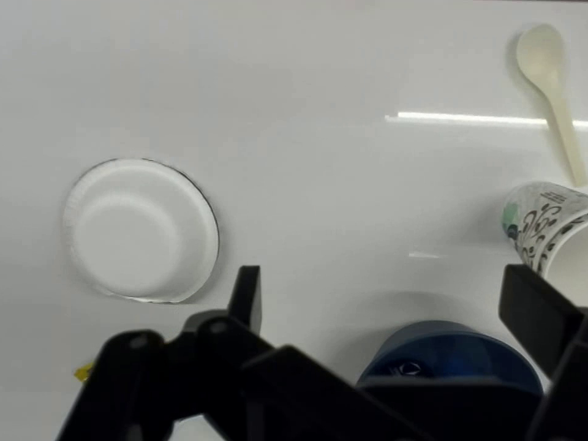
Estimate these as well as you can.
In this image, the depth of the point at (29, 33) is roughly 391 millimeters.
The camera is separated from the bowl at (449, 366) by 458 millimeters.
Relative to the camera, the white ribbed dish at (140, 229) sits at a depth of 438 millimeters.
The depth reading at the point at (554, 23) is 347 millimeters.
